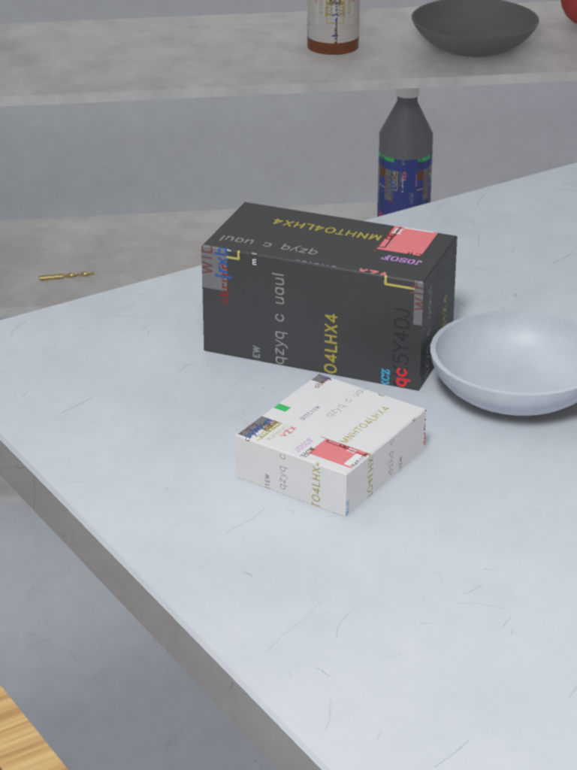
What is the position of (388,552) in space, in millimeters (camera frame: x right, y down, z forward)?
(51, 86, 991)

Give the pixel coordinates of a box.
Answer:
(327,293)

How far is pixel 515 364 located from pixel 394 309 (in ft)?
0.30

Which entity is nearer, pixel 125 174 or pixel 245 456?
pixel 245 456

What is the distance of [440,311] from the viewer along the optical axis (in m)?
1.15

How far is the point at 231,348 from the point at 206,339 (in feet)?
0.06

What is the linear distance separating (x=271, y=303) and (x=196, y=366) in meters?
0.06

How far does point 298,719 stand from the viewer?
2.871ft

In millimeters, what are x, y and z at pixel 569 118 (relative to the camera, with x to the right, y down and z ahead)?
(532, -505, 3640)

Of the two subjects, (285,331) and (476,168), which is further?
(476,168)

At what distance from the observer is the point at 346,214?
258.0 cm

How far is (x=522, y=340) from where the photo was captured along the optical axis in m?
1.16

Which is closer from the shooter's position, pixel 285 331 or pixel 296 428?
pixel 296 428

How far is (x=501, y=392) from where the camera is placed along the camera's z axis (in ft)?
3.54

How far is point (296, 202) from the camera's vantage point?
3304 millimetres

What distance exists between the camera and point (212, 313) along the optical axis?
45.78 inches

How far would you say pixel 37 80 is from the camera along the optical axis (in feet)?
7.40

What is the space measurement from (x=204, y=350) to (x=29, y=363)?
0.350ft
